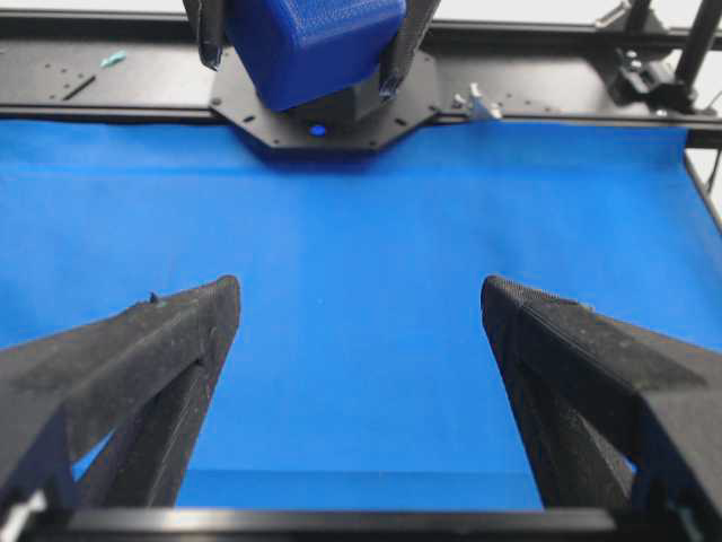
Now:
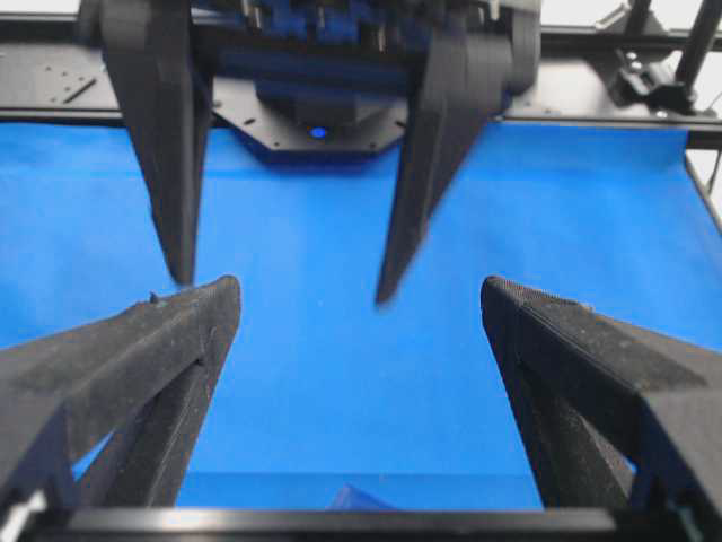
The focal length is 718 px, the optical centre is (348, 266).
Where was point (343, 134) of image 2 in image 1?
[343, 133]
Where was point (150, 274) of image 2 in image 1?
[152, 273]
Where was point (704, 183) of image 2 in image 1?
[704, 183]
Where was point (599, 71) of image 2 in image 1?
[599, 70]
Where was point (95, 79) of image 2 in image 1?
[94, 76]
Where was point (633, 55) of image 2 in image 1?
[633, 54]
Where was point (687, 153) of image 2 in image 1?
[687, 152]
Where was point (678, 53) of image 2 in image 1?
[678, 52]
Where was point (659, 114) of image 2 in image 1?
[659, 113]
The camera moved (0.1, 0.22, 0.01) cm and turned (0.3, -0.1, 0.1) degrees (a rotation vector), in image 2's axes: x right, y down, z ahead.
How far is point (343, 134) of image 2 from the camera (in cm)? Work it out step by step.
Match in image 1: (343, 133)
Lens distortion: small
Without the rotation = (343, 133) rotated by (-0.3, 0.1, -0.1) degrees = (344, 137)
Shift in y = 137 - 134 = 3 px, too small to triangulate
Estimated depth ≈ 58.8 cm
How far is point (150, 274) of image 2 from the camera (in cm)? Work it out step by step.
Match in image 1: (152, 273)
Lens distortion: small
Without the rotation = (152, 273) rotated by (-0.3, 0.1, -0.1) degrees = (153, 277)
Shift in x = 153 - 150 = 3 px, too small to triangulate
Estimated depth ≈ 50.7 cm
